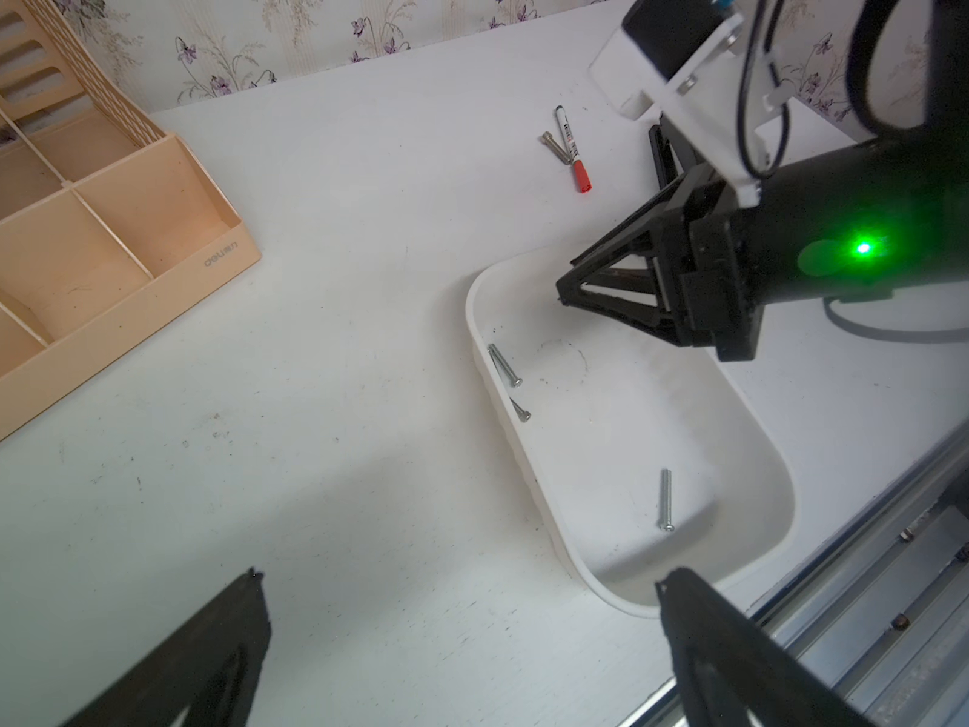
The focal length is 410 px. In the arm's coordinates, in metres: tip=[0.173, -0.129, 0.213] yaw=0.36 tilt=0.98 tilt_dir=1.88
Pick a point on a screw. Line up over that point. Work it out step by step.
Screw: at (518, 380)
Spot straight below the gripper: (449, 596)
Gap right in the picture ≈ 0.055 m
Gap up in the picture ≈ 0.150 m
Picture right, in the arm's axes = (cos(yaw), sin(yaw)) = (cos(0.36), sin(0.36)) = (0.936, 0.352)
Picture up, in the arm's axes = (-sin(yaw), cos(yaw)) = (-0.352, 0.936)
Move = gap right * picture right + gap up * picture up = 0.055 * (0.936, 0.352) + 0.150 * (-0.352, 0.936) = (-0.001, 0.160) m
Target = tip + move = (0.173, -0.129) + (-0.001, 0.160) = (0.172, 0.031) m
Length of the move = sqrt((-0.001)^2 + 0.160^2) = 0.160 m
Lined up before the move (within 0.02 m)? 0.160 >= 0.02, so no
